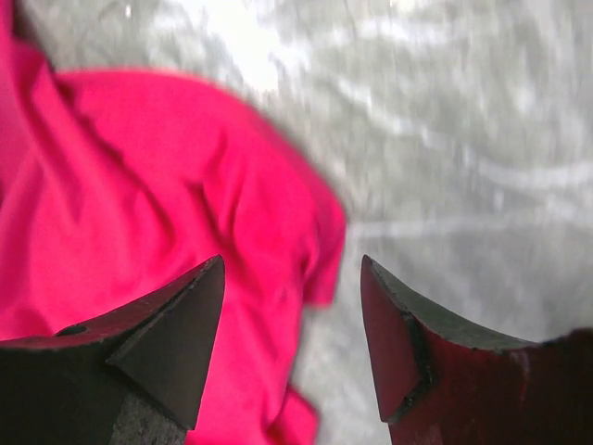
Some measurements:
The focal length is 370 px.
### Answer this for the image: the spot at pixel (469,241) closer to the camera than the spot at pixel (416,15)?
No.

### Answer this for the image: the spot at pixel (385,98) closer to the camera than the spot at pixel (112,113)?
Yes.

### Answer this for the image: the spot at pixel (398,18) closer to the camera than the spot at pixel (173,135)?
Yes.

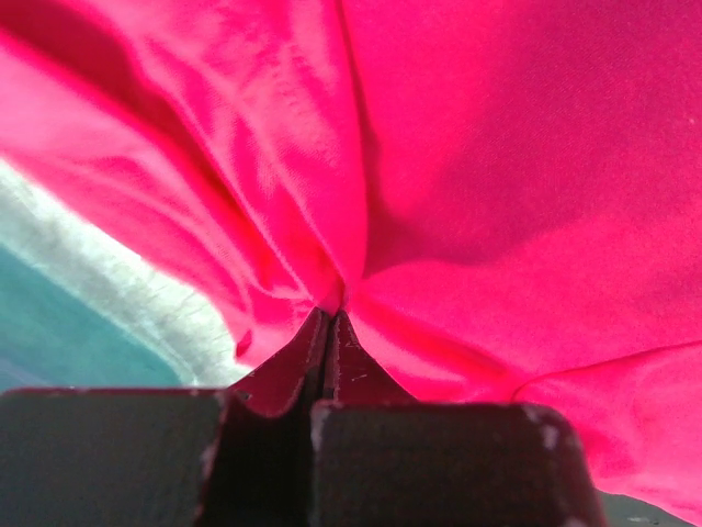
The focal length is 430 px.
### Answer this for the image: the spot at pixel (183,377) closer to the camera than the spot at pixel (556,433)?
No.

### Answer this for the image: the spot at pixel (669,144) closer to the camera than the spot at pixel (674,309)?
Yes.

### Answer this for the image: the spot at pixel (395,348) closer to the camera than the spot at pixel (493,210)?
No.

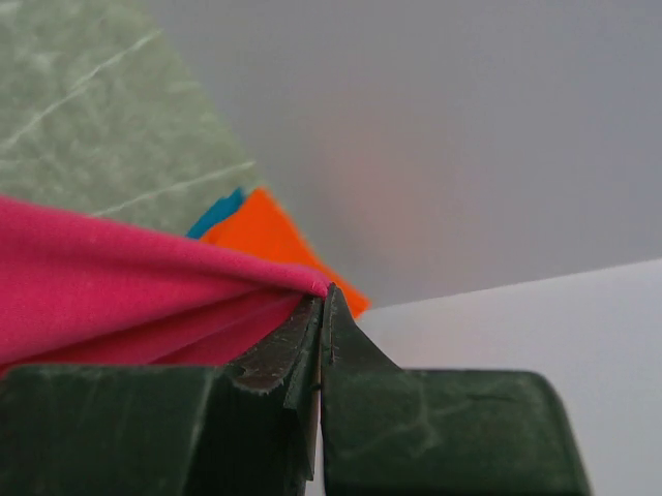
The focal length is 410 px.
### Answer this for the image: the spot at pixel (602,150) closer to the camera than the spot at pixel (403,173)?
Yes.

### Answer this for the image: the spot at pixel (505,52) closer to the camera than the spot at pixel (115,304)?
No.

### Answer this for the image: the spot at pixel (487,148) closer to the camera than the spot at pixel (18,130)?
No.

